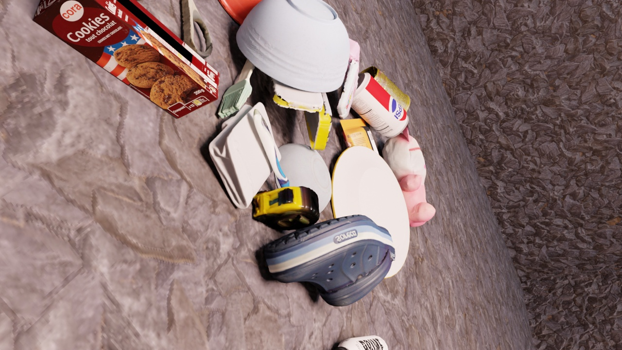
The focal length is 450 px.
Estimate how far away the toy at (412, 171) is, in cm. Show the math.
Edge pixels: (395, 136), (428, 220)
Actual size ~ 19.5 cm
Apparent size = sqrt((428 - 395)**2 + (220 - 136)**2) = 90 px
Distance = focal length * actual size / apparent size = 450 * 19.5 / 90 = 97.5 cm
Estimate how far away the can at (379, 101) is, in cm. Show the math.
Edge pixels: (359, 78), (407, 125)
Actual size ~ 13.4 cm
Apparent size = sqrt((407 - 359)**2 + (125 - 78)**2) = 67 px
Distance = focal length * actual size / apparent size = 450 * 13.4 / 67 = 90.0 cm
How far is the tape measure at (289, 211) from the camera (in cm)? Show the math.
Edge pixels: (252, 211), (319, 207)
Actual size ~ 7.6 cm
Apparent size = sqrt((319 - 252)**2 + (211 - 207)**2) = 67 px
Distance = focal length * actual size / apparent size = 450 * 7.6 / 67 = 51.0 cm
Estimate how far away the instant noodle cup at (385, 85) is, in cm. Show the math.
Edge pixels: (366, 68), (410, 106)
Actual size ~ 12.4 cm
Apparent size = sqrt((410 - 366)**2 + (106 - 68)**2) = 58 px
Distance = focal length * actual size / apparent size = 450 * 12.4 / 58 = 96.2 cm
